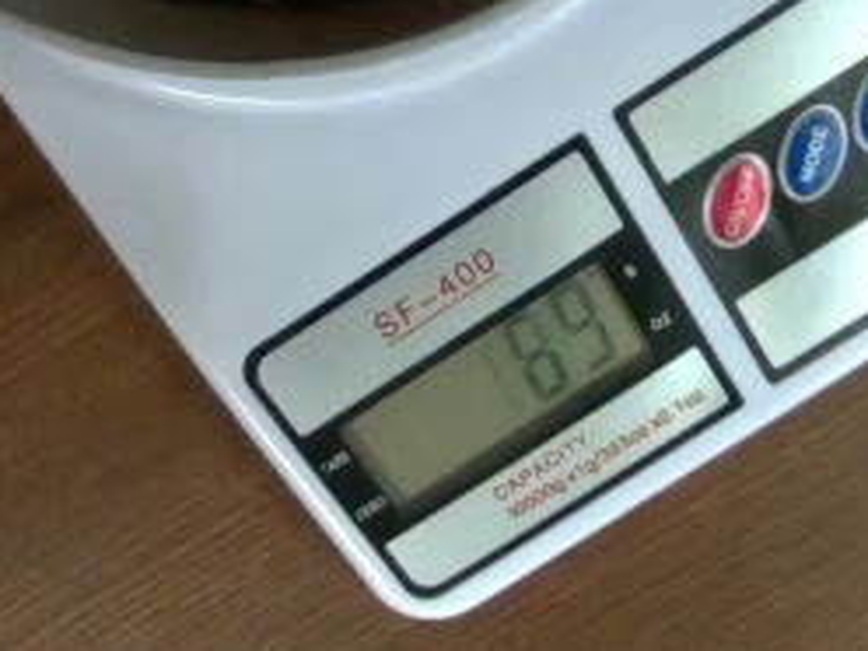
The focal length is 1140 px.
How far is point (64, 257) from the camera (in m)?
0.207
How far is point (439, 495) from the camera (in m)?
0.200
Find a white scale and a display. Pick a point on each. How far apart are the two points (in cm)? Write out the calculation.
White scale: pixel (530, 236), depth ≈ 18.8 cm
Display: pixel (558, 351), depth ≈ 19.4 cm
Gap across the image ≈ 2.0 cm
Depth gap = 19.4 − 18.8 = 0.6 cm
Straight-line distance = √(gap across the image² + depth gap²) = √(2.0² + 0.6²) = 2.1 cm
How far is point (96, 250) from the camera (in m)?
0.207
